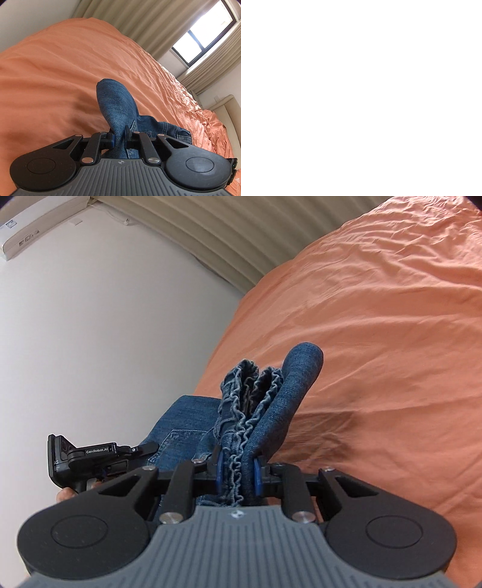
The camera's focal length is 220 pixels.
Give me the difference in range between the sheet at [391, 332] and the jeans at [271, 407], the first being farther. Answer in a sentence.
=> How much farther the sheet at [391, 332] is than the jeans at [271, 407] from the camera: 10.9 centimeters.
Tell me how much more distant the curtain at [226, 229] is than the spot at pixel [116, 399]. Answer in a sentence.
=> Seen from the camera, the curtain at [226, 229] lies further off than the spot at pixel [116, 399] by about 22.1 centimeters.
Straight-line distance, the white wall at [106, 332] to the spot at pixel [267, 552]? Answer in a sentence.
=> The distance from the white wall at [106, 332] to the spot at pixel [267, 552] is 134.7 centimeters.
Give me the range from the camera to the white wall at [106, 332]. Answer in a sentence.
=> From where the picture was taken, the white wall at [106, 332] is about 108.3 centimeters away.
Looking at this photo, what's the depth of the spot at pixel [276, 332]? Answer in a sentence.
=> By my estimate, the spot at pixel [276, 332] is 52.3 centimeters from the camera.
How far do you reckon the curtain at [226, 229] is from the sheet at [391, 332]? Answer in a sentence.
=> The distance of the curtain at [226, 229] from the sheet at [391, 332] is about 154.6 centimeters.
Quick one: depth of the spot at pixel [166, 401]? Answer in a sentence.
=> By my estimate, the spot at pixel [166, 401] is 122.3 centimeters from the camera.
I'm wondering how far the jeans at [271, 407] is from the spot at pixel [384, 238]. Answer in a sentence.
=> The real-world distance between the spot at pixel [384, 238] and the jeans at [271, 407] is approximately 55.7 centimeters.
